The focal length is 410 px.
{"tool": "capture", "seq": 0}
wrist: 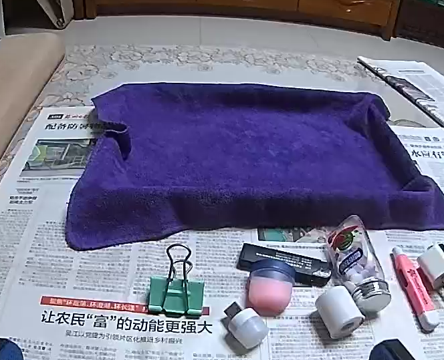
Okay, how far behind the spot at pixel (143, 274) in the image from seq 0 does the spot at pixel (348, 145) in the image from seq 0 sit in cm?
Approximately 16.8cm
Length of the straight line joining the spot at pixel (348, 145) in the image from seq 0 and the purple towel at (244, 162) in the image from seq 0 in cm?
Approximately 14.2cm
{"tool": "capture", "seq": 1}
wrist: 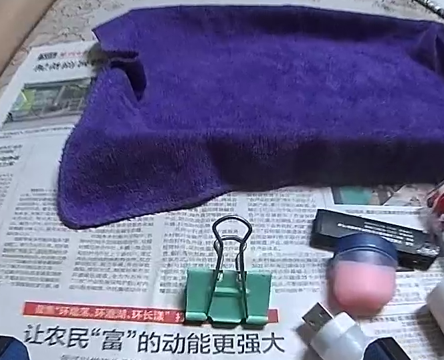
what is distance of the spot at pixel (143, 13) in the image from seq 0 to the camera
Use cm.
Approximately 215.5cm
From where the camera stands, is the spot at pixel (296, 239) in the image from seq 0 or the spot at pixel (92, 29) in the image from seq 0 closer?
The spot at pixel (296, 239) in the image from seq 0
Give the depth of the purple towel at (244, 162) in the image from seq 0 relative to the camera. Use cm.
Approximately 44.4cm
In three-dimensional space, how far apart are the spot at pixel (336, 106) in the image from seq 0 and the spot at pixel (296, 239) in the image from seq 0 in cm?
Approximately 24.4cm
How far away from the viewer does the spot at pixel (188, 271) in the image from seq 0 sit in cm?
Approximately 33.2cm
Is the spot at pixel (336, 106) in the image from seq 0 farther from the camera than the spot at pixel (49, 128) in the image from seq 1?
Yes
